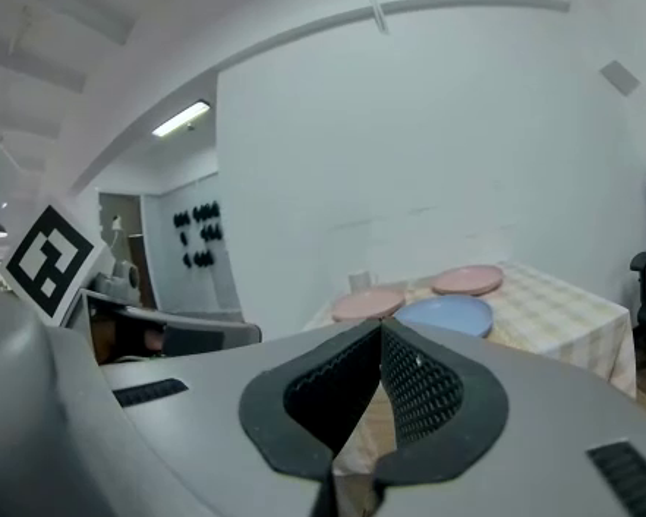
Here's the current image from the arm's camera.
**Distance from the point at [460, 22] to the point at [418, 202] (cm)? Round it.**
About 100 cm

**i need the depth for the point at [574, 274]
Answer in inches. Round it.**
About 24 in

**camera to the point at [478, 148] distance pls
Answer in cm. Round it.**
About 70 cm

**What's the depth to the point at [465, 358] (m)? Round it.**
About 0.07 m

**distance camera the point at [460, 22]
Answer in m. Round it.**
About 0.56 m

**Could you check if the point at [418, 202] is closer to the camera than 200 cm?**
Yes

